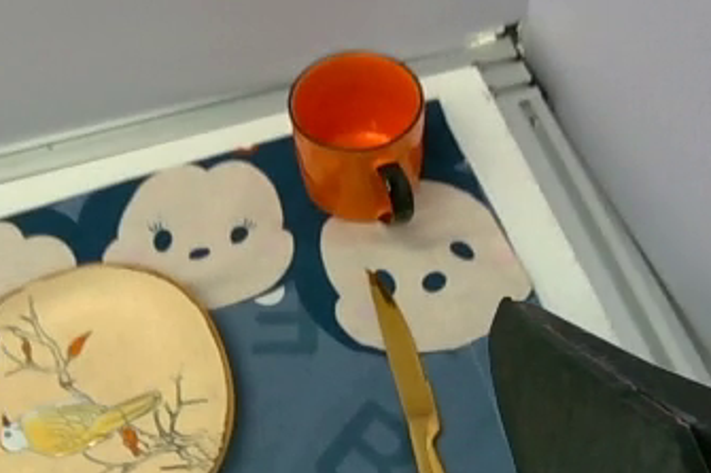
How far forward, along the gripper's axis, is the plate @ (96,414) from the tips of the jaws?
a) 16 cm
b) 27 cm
a
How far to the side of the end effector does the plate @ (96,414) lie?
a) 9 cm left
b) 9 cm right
a
